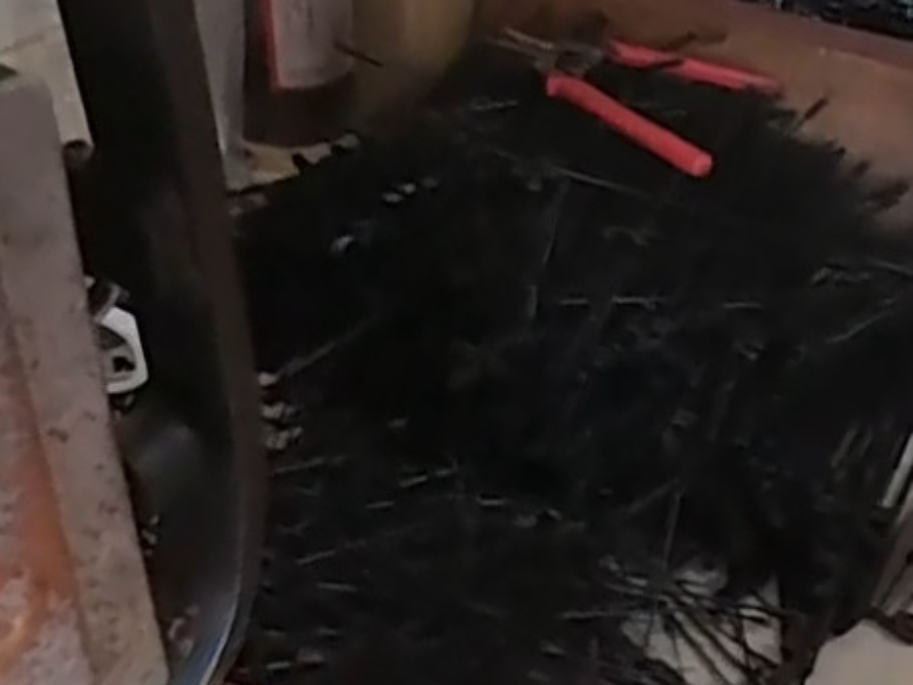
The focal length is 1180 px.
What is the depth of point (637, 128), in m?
0.564
